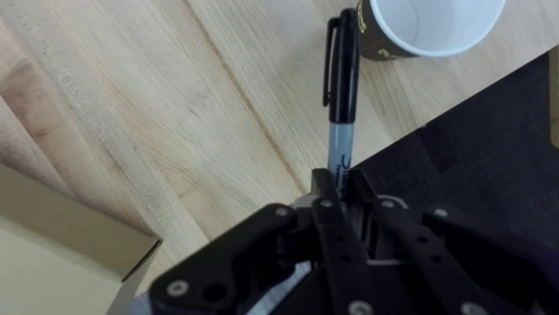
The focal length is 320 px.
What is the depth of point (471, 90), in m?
0.318
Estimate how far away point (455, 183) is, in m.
1.249
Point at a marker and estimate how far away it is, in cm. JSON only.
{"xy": [340, 69], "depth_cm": 14.3}
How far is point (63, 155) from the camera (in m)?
0.315
